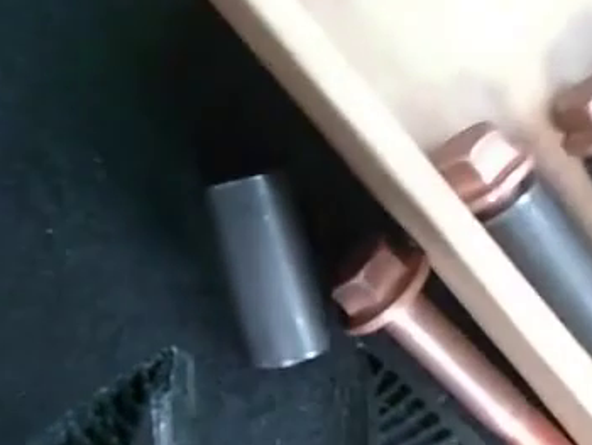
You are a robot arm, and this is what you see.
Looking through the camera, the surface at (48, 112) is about 15 cm away.
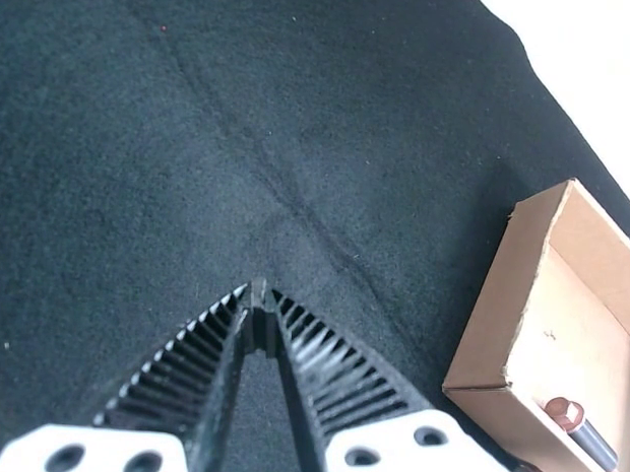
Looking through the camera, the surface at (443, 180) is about 39 cm away.
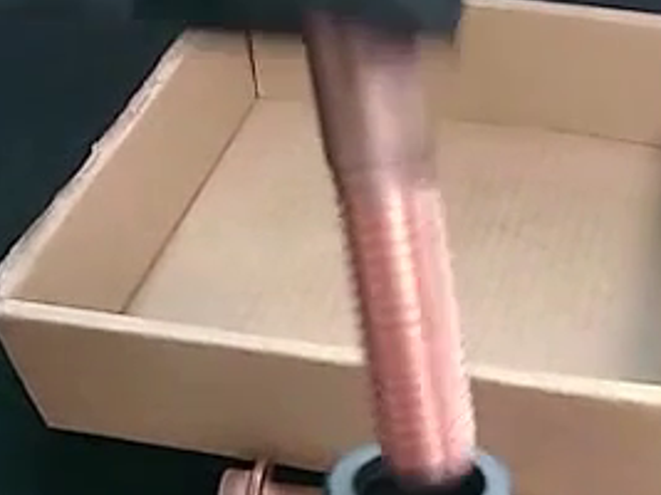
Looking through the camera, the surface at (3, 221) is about 35 cm away.
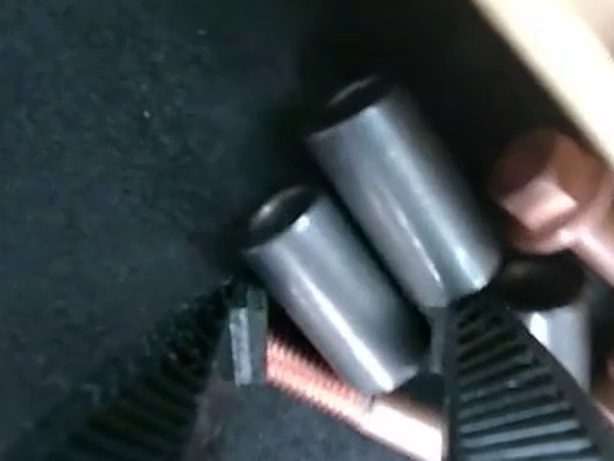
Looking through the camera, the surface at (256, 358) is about 12 cm away.
